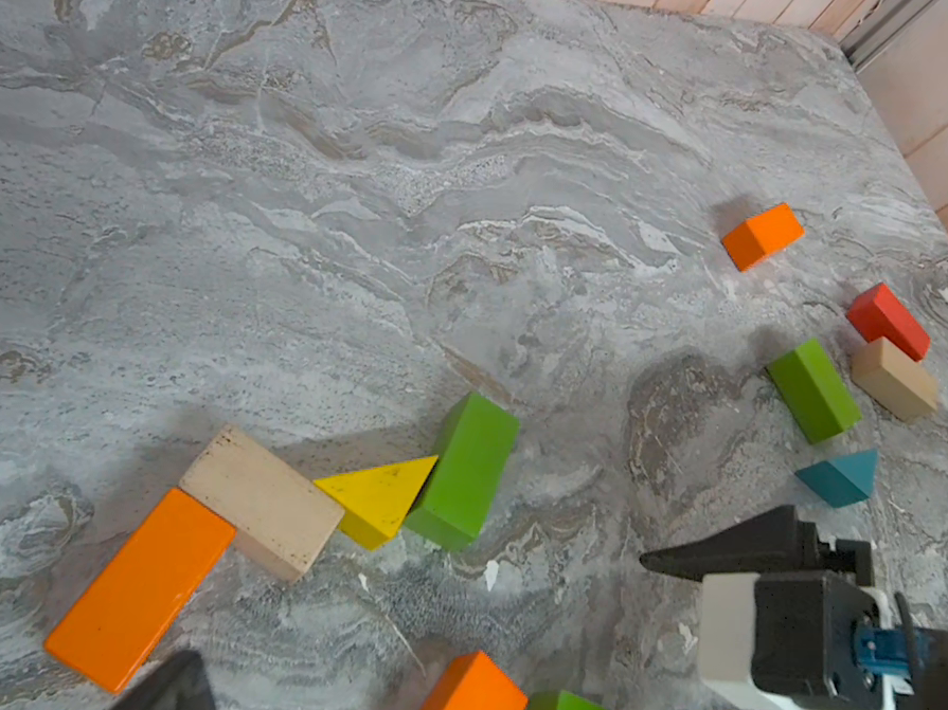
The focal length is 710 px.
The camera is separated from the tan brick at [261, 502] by 28 cm.
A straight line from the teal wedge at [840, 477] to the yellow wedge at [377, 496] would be 30 cm long.
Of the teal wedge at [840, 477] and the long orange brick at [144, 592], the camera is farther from the teal wedge.
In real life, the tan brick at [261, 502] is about 6 cm long.
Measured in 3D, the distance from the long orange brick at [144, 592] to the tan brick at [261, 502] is 5 cm.
